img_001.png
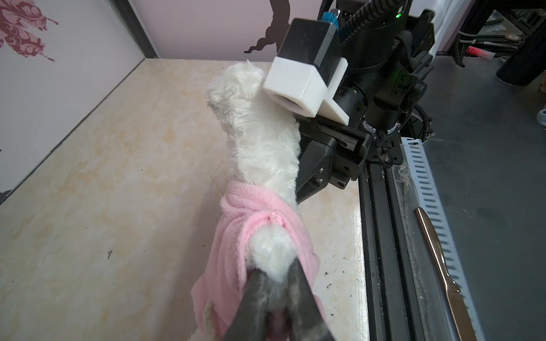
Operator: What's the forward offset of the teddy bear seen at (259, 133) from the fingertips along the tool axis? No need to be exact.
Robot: 67 mm
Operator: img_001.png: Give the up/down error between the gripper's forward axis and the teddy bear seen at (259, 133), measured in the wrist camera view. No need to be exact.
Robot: 45 mm up
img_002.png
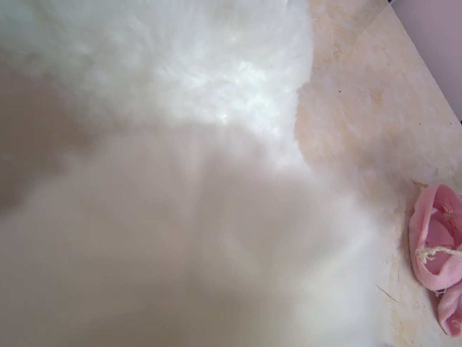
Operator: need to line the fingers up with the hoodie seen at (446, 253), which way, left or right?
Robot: right
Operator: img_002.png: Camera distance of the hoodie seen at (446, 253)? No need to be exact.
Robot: 265 mm
